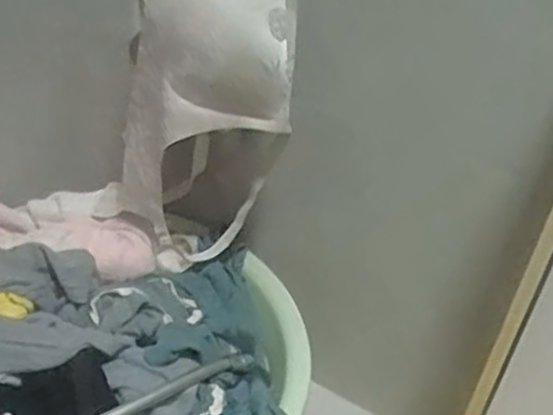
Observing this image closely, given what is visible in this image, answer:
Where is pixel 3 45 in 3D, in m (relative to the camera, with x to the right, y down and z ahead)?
(-0.340, -0.202, 0.907)

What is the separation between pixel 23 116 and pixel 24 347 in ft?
1.412

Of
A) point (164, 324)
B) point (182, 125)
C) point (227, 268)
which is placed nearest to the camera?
point (182, 125)

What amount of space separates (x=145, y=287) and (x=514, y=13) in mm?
483

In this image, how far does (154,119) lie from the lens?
81.7cm

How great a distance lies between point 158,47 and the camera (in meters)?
0.756

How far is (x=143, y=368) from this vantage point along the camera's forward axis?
2.490 feet

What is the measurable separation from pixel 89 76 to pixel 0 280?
1.228ft

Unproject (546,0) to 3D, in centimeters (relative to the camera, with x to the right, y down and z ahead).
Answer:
(25.1, -19.4, 71.9)

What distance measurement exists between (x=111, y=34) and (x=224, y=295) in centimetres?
38.3

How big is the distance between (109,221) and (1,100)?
0.254 metres

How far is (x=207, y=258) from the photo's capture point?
0.896m

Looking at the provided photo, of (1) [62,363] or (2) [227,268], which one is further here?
(2) [227,268]

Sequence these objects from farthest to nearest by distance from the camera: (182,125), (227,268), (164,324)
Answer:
1. (227,268)
2. (164,324)
3. (182,125)

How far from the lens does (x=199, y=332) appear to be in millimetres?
809

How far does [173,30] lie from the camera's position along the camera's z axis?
725 millimetres

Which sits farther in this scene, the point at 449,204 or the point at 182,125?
the point at 449,204

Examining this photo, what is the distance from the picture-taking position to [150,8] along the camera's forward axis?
745 millimetres

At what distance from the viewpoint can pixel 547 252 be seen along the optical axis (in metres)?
0.598

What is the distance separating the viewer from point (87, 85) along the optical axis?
1.047 meters

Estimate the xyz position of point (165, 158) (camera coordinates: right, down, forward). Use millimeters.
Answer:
(-116, -52, 777)

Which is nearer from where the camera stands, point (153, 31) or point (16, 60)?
point (153, 31)

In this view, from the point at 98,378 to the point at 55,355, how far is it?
4.9 centimetres
